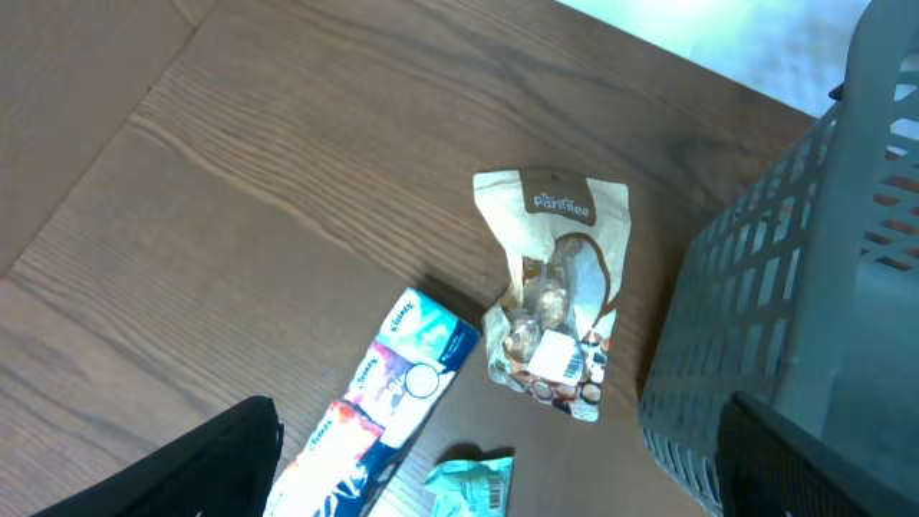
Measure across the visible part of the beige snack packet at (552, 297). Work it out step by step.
Physical size ≈ 22.0 cm
Endpoints: (552, 170), (552, 404)
Size in pixels = 404 − 170 = 234 px
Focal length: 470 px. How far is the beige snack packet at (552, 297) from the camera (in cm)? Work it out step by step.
Depth = focal length × physical size ÷ size in pixels = 470 × 22.0 ÷ 234 = 44.2 cm
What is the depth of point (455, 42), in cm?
50.9
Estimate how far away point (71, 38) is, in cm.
41.3
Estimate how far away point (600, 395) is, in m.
0.421
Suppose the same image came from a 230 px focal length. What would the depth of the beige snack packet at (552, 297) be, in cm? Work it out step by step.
Depth = focal length × physical size ÷ size in pixels = 230 × 22.0 ÷ 234 = 21.6 cm
